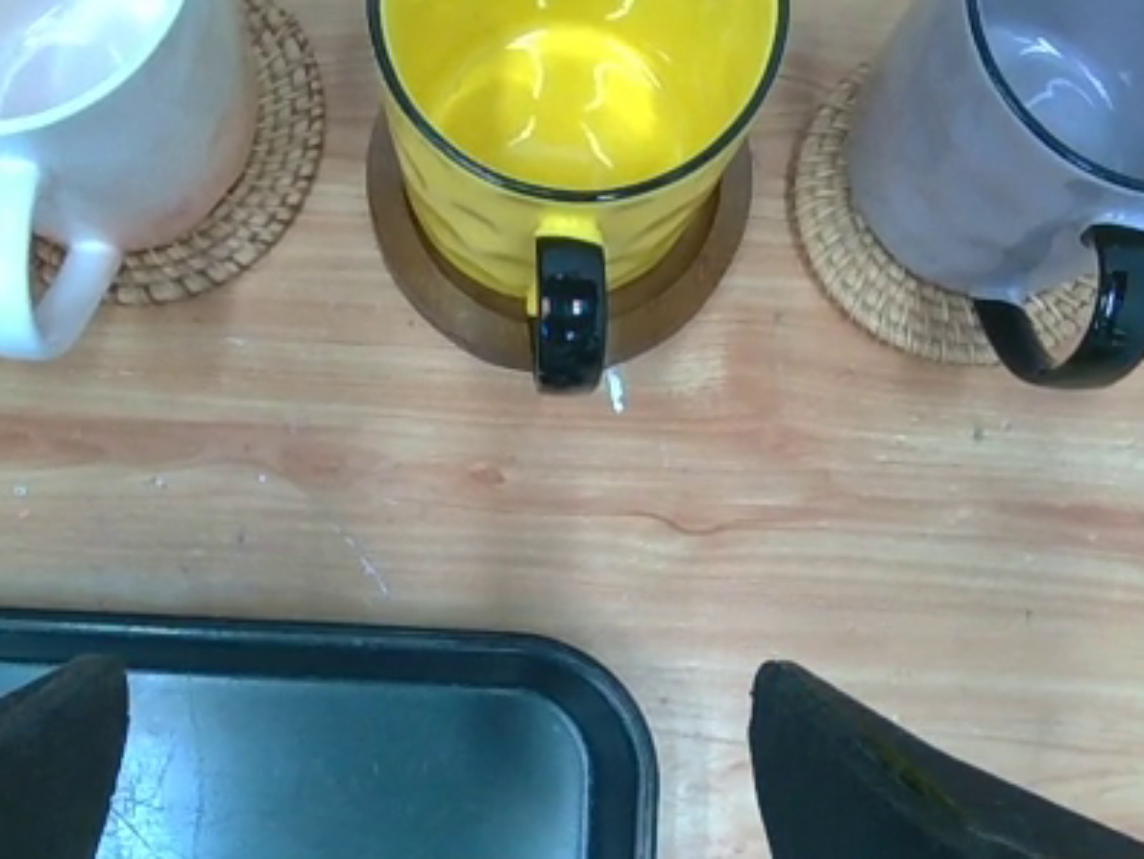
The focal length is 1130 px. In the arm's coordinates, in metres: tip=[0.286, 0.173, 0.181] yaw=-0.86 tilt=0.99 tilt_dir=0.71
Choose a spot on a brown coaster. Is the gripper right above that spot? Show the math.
Brown coaster: at (658, 301)
Spot straight below the gripper: (454, 689)
Error right in the picture ≈ 0.056 m
Error up in the picture ≈ 0.108 m
Picture right, in the arm's axes = (cos(yaw), sin(yaw)) = (cos(-0.86), sin(-0.86)) = (0.652, -0.758)
Picture up, in the arm's axes = (-sin(yaw), cos(yaw)) = (0.758, 0.652)
Move = error right · picture right + error up · picture up = 0.056 · (0.652, -0.758) + 0.108 · (0.758, 0.652) = (0.118, 0.028) m
New position = tip + move = (0.286, 0.173) + (0.118, 0.028) = (0.404, 0.201) m
Length of the move = √(0.118² + 0.028²) = 0.121 m
Lined up (within 0.02 m)? 0.121 ≥ 0.02, so no
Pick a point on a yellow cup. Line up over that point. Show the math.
Yellow cup: at (577, 18)
Spot straight below the gripper: (454, 689)
Error right in the picture ≈ 0.032 m
Error up in the picture ≈ 0.176 m
Picture right, in the arm's axes = (cos(yaw), sin(yaw)) = (cos(-0.86), sin(-0.86)) = (0.652, -0.758)
Picture up, in the arm's axes = (-sin(yaw), cos(yaw)) = (0.758, 0.652)
Move = error right · picture right + error up · picture up = 0.032 · (0.652, -0.758) + 0.176 · (0.758, 0.652) = (0.154, 0.090) m
New position = tip + move = (0.286, 0.173) + (0.154, 0.090) = (0.440, 0.263) m
Length of the move = √(0.154² + 0.090²) = 0.178 m
Lined up to begin with (within 0.02 m)? 0.178 ≥ 0.02, so no
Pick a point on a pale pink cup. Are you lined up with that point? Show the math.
Pale pink cup: at (33, 12)
Spot straight below the gripper: (454, 689)
Error right in the picture ≈ -0.117 m
Error up in the picture ≈ 0.183 m
Picture right, in the arm's axes = (cos(yaw), sin(yaw)) = (cos(-0.86), sin(-0.86)) = (0.652, -0.758)
Picture up, in the arm's axes = (-sin(yaw), cos(yaw)) = (0.758, 0.652)
Move = error right · picture right + error up · picture up = -0.117 · (0.652, -0.758) + 0.183 · (0.758, 0.652) = (0.062, 0.208) m
New position = tip + move = (0.286, 0.173) + (0.062, 0.208) = (0.348, 0.381) m
Length of the move = √(0.062² + 0.208²) = 0.217 m
Lined up (within 0.02 m)? 0.217 ≥ 0.02, so no
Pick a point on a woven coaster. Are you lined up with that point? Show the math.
Woven coaster: at (249, 220)
Spot straight below the gripper: (454, 689)
Error right in the picture ≈ -0.059 m
Error up in the picture ≈ 0.132 m
Picture right, in the arm's axes = (cos(yaw), sin(yaw)) = (cos(-0.86), sin(-0.86)) = (0.652, -0.758)
Picture up, in the arm's axes = (-sin(yaw), cos(yaw)) = (0.758, 0.652)
Move = error right · picture right + error up · picture up = -0.059 · (0.652, -0.758) + 0.132 · (0.758, 0.652) = (0.062, 0.131) m
New position = tip + move = (0.286, 0.173) + (0.062, 0.131) = (0.348, 0.304) m
Length of the move = √(0.062² + 0.131²) = 0.145 m
Lined up (within 0.02 m)? 0.145 ≥ 0.02, so no
